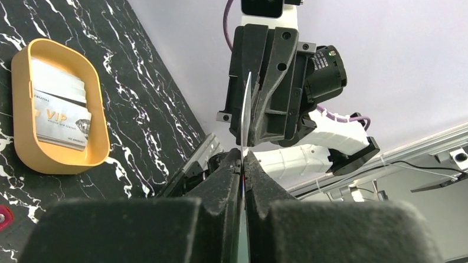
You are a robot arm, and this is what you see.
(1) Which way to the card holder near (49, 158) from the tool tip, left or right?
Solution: left
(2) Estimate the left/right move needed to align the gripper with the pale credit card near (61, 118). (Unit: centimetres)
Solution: left 25.2
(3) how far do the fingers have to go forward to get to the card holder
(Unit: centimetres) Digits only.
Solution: 7.2
